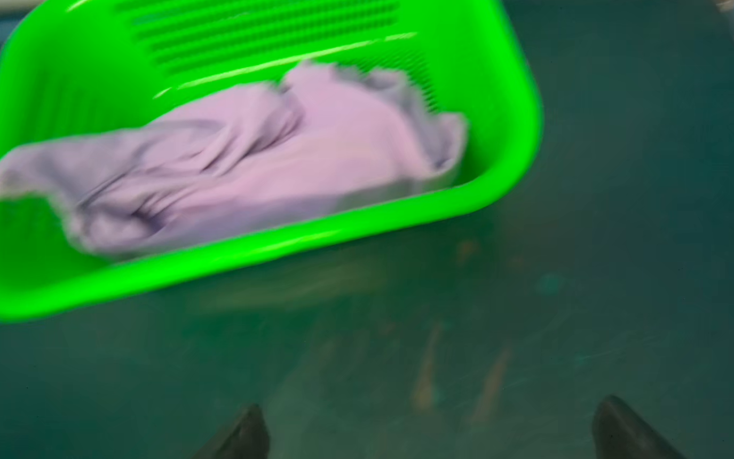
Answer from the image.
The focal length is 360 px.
Q: how about the crumpled lavender t-shirt at (x=241, y=158), is it farther than 730 millimetres from the camera
Reply YES or NO.
A: NO
Q: closer one? the green basket at (x=236, y=253) / point (x=474, y=293)
A: the green basket at (x=236, y=253)
Q: Distance between the green basket at (x=236, y=253) and the crumpled lavender t-shirt at (x=241, y=158) please
Roughly is fine. Say it as you would aloud.
A: one hundred nine millimetres
